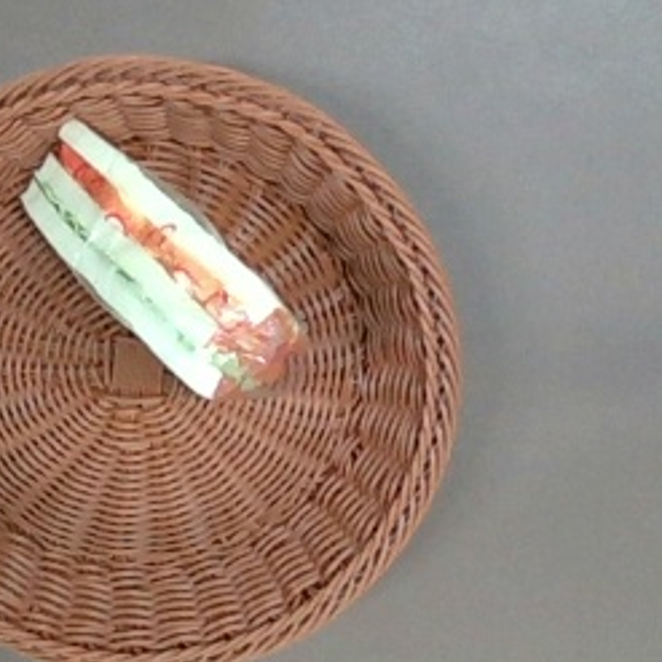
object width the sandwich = 5 cm
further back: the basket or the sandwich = the basket
